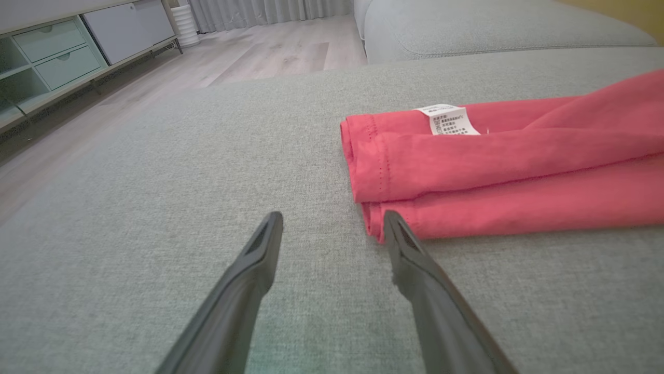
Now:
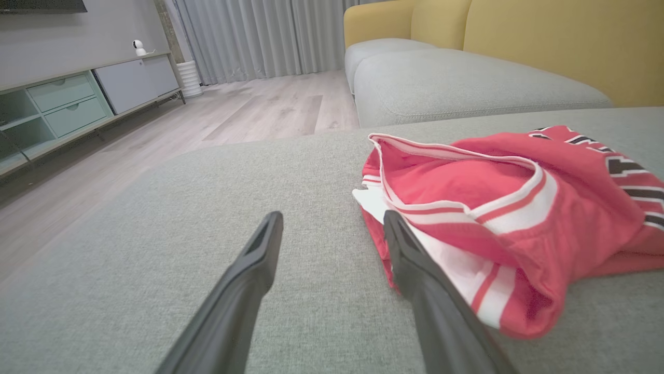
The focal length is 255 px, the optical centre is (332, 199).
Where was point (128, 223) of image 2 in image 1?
[113, 162]
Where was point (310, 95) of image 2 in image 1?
[315, 43]
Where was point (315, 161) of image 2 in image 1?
[323, 94]
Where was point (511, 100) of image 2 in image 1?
[546, 38]
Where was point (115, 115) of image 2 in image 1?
[109, 66]
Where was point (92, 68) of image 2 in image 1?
[80, 13]
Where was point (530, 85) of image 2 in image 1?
[569, 22]
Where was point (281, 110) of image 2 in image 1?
[285, 59]
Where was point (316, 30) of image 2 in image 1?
out of view
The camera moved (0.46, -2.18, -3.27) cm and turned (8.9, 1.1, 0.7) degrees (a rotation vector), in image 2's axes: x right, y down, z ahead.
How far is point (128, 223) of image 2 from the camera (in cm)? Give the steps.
Match in image 1: (113, 162)
Lens distortion: too large to triangulate
Depth by eye: about 26.9 cm
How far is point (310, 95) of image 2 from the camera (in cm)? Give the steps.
Match in image 1: (315, 43)
Lens distortion: small
With the camera's turn undone = (315, 43) rotated by (-8.9, -1.1, -0.7) degrees = (310, 93)
Disparity in y = 93 - 95 = -2 px, too small to triangulate
Depth by eye: about 226.0 cm
